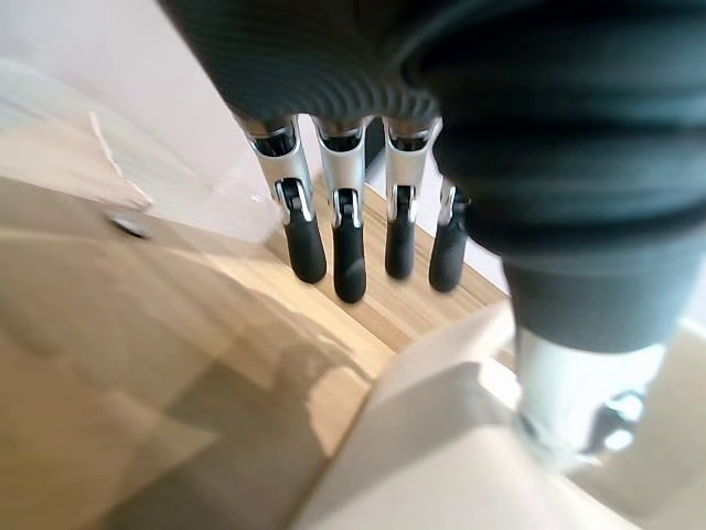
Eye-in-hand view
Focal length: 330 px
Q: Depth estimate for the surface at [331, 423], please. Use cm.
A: approximately 7.3 cm
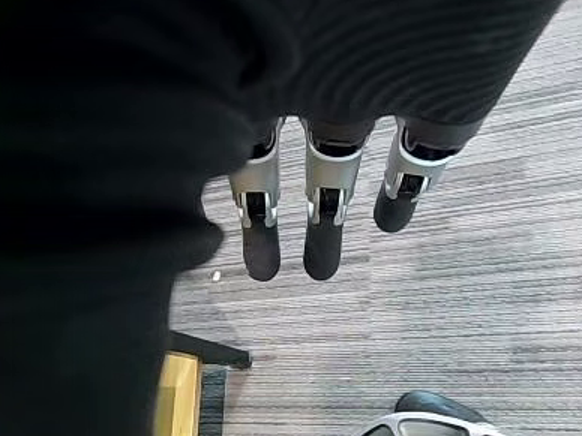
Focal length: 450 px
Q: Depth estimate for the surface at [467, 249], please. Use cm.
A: approximately 56.5 cm
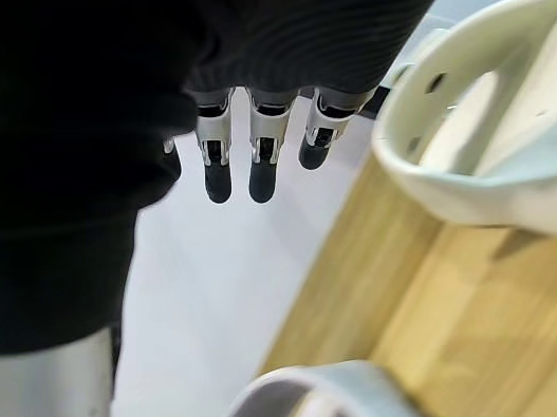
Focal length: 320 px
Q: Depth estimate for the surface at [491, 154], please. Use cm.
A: approximately 16.3 cm
